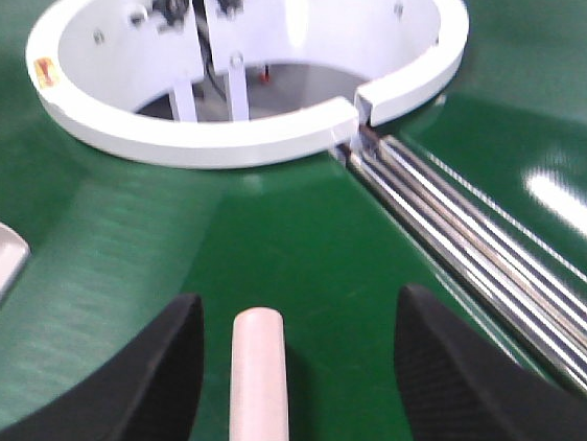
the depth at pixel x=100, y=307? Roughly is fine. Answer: roughly 472 mm
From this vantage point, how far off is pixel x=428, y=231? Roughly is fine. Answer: roughly 531 mm
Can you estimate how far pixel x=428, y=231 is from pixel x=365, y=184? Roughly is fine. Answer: roughly 97 mm
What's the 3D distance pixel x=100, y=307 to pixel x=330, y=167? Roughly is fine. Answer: roughly 288 mm
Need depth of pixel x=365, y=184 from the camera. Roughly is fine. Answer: roughly 590 mm
